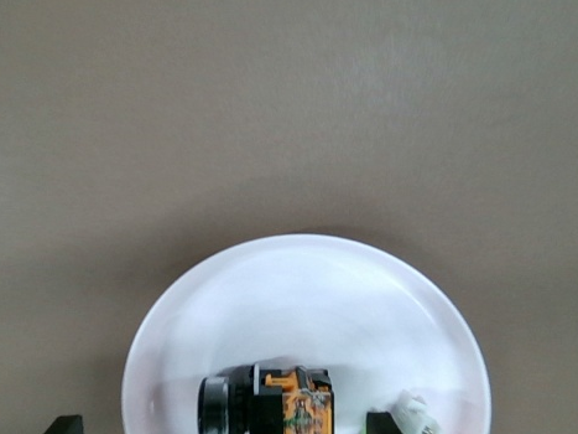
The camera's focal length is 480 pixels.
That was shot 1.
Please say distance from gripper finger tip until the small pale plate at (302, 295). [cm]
9.5
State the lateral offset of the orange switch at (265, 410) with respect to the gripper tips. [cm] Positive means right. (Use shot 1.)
1.6
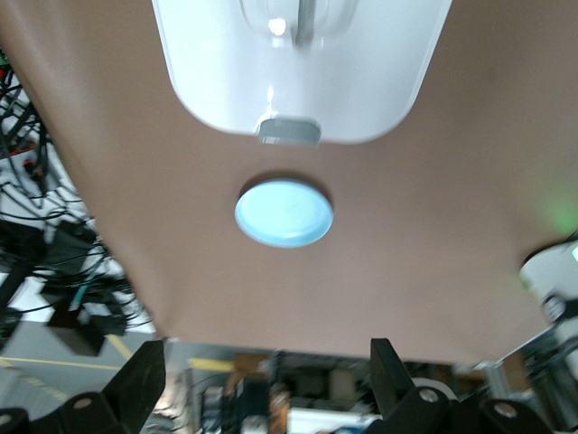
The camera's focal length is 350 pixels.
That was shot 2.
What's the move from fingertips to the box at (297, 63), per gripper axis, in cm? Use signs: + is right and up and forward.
(1.8, 18.1, 17.2)
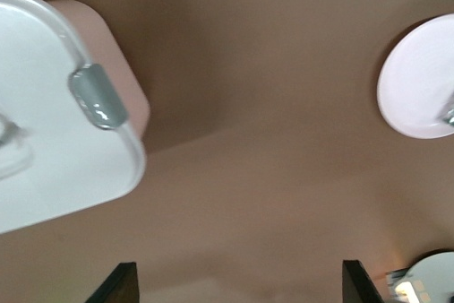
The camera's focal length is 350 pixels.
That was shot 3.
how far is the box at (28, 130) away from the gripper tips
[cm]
31.2
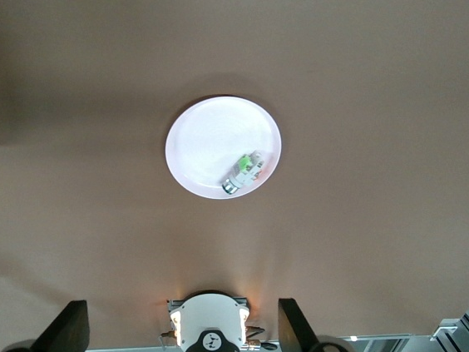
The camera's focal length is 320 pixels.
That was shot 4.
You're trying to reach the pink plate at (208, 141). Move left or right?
right
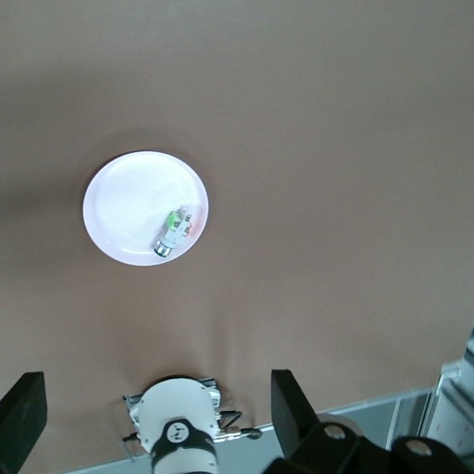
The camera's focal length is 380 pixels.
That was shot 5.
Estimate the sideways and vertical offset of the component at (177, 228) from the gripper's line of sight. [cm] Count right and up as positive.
(0.5, 2.7)
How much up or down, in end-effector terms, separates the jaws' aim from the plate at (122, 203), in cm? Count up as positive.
6.4
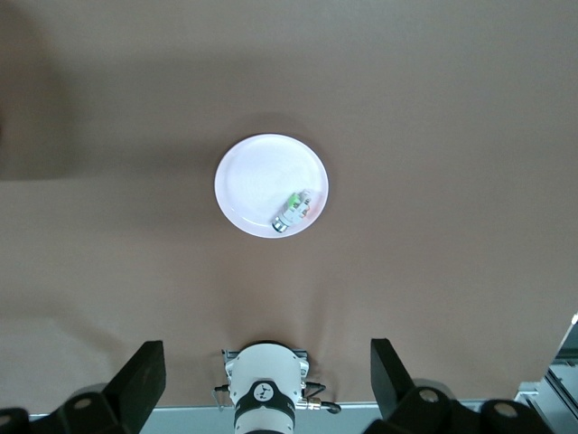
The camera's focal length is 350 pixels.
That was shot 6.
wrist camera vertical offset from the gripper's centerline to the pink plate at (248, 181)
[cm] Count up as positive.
7.1
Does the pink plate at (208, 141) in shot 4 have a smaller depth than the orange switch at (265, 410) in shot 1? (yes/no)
No
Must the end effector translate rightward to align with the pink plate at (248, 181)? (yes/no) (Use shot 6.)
No
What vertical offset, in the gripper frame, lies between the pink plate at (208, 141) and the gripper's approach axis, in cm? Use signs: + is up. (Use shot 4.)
9.1
